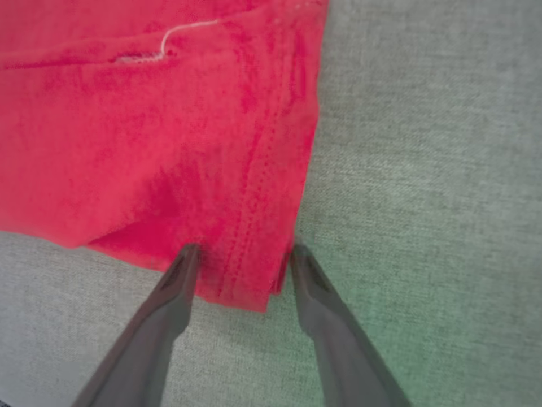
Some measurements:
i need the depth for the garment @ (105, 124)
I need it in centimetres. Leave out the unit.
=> 11.1
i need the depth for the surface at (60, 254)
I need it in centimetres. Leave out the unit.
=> 12.3
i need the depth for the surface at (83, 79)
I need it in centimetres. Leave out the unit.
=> 11.0
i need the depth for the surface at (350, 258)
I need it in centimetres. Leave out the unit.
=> 10.2
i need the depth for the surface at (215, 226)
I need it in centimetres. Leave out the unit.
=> 10.3
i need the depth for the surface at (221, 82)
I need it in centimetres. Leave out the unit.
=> 10.0
